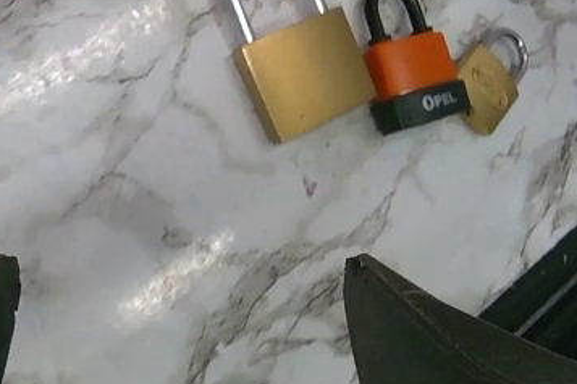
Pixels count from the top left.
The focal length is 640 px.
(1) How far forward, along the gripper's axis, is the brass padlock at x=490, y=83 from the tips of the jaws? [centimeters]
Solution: 16.7 cm.
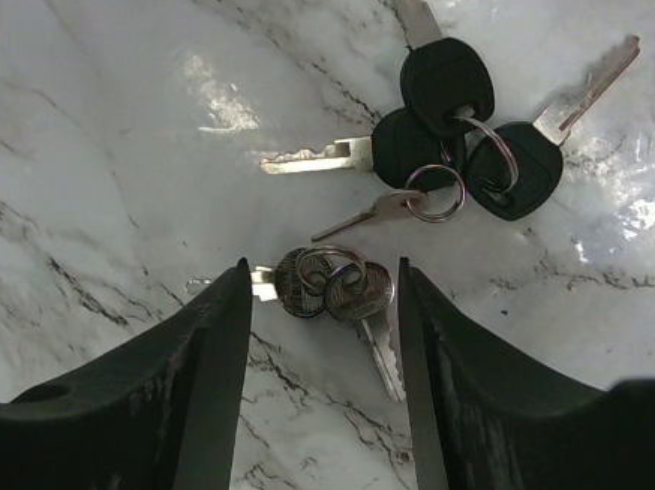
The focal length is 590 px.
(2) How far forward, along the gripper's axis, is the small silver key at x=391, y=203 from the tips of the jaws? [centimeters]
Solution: 1.8 cm.
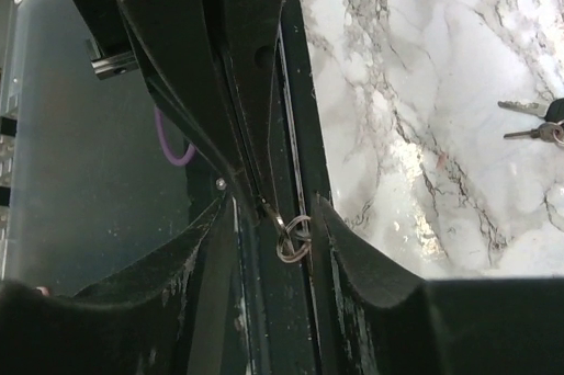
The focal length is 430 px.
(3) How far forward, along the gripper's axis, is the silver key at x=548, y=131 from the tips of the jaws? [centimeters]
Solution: 10.0 cm.
